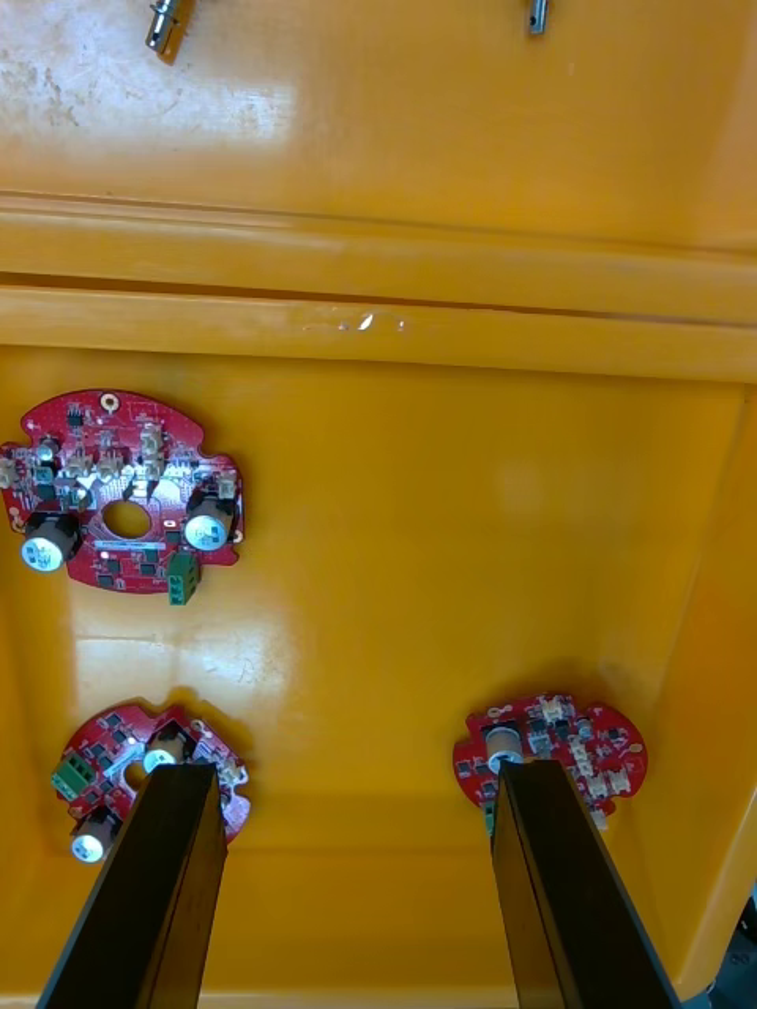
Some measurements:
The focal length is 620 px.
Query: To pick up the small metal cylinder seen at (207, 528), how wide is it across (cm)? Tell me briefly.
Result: 1.5 centimeters
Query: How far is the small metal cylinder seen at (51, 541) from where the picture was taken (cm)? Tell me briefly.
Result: 22.7 centimeters.
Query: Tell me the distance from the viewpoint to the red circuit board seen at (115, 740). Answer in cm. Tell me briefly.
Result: 28.5 centimeters or so.
